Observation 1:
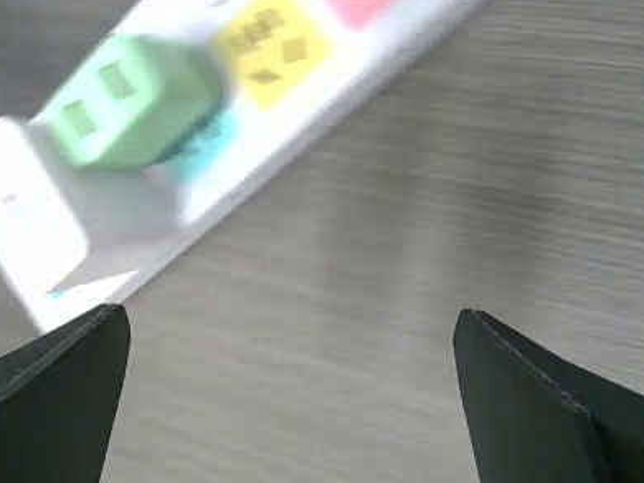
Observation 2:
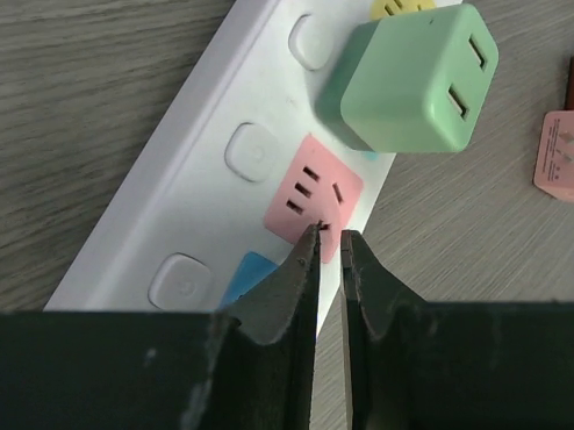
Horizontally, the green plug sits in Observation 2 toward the right.
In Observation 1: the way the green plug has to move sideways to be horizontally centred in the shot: right.
